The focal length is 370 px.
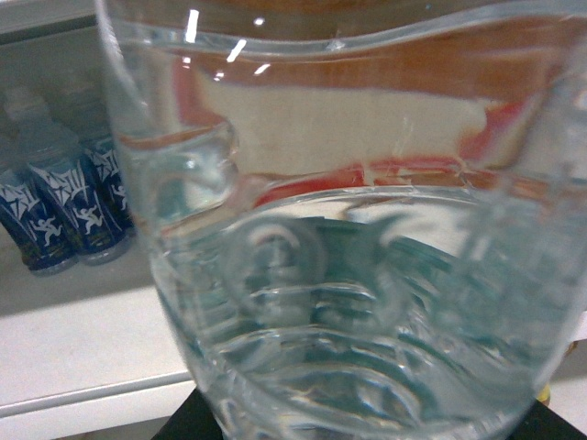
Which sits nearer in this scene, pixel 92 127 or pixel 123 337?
pixel 123 337

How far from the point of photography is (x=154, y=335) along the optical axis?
35.3 centimetres

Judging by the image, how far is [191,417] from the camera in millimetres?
78

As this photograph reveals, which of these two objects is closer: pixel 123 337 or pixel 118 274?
pixel 123 337

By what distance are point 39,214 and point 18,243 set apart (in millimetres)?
49

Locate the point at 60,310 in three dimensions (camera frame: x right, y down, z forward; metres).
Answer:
(-0.277, 0.095, 0.422)

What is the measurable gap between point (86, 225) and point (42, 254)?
0.077 metres

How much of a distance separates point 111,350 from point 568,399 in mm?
627

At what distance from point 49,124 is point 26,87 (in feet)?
0.205

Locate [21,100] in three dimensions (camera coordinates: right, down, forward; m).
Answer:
(-0.314, -0.144, 0.410)

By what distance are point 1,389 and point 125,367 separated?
115mm

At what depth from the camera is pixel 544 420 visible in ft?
0.228

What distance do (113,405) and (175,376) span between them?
0.188 feet

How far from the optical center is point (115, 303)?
0.413 meters

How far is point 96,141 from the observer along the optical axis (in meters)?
0.472

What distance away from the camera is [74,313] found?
0.413 m

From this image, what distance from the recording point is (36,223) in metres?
0.467

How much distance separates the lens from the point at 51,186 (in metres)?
0.435

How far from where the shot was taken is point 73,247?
0.493 metres

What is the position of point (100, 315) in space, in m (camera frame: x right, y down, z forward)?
(-0.219, 0.096, 0.399)
